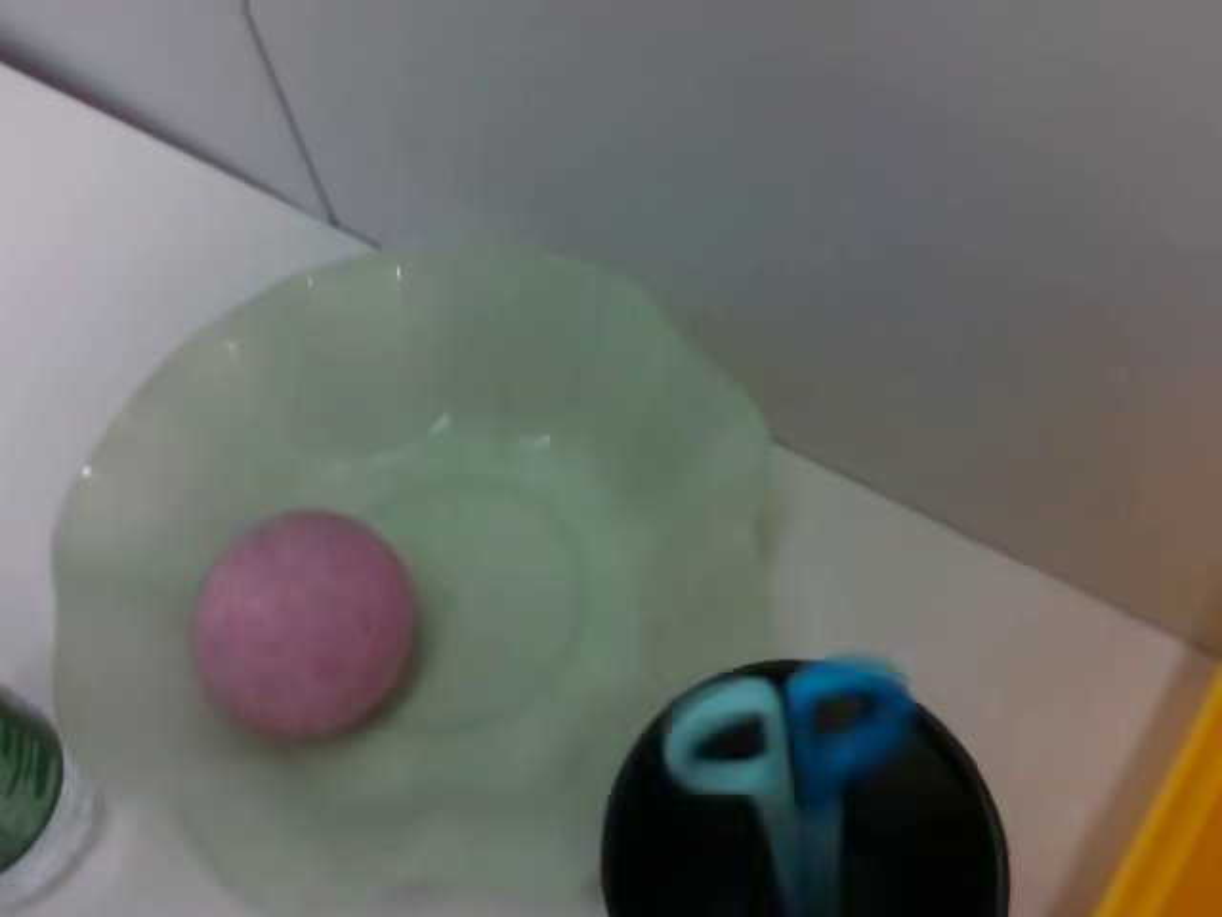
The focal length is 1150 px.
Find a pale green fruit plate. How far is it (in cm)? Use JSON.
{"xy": [632, 381], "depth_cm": 37.9}
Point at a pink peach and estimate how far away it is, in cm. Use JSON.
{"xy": [302, 621], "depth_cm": 32.5}
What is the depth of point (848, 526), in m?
0.39
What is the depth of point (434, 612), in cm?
38.3
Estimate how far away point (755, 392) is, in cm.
39.6
